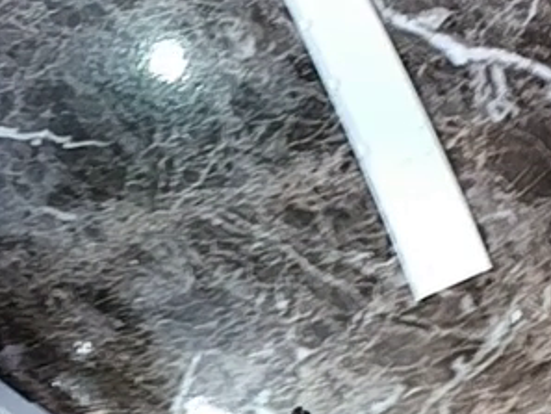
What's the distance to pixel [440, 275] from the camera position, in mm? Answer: 230 mm.
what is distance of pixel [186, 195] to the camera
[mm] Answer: Looks like 256 mm.
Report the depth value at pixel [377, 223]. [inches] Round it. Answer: Looks like 9 in.
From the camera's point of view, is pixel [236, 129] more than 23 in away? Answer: nope
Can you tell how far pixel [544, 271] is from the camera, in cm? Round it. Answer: Around 22 cm.
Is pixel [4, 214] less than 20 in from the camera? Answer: yep
